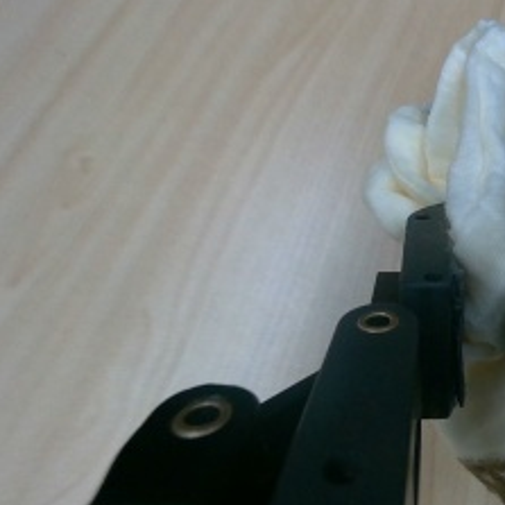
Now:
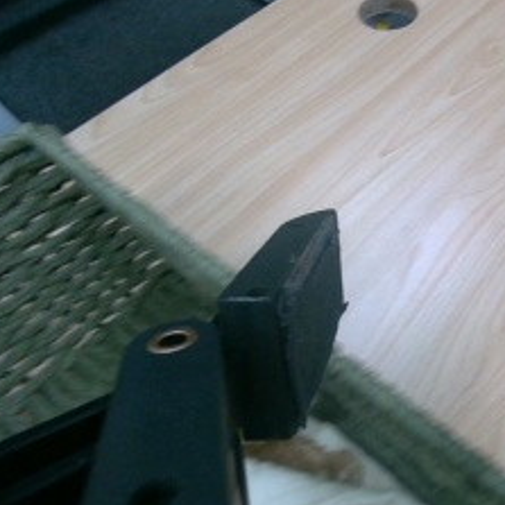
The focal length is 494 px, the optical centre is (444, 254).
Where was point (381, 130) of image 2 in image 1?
out of view
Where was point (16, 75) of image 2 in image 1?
out of view
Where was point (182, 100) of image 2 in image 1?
out of view
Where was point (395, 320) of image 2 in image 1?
out of view
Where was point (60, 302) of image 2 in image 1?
out of view
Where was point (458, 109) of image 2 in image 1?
[27, 313]
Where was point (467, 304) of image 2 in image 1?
out of view
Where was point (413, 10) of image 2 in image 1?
out of view
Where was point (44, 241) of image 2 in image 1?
out of view
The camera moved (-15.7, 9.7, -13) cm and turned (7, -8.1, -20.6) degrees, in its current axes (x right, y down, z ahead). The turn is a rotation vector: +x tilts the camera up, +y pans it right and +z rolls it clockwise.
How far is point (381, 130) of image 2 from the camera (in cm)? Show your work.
In image 1: out of view, so can't triangulate
Estimated depth ≈ 34.3 cm
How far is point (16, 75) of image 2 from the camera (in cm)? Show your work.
In image 1: out of view, so can't triangulate
Estimated depth ≈ 128.8 cm
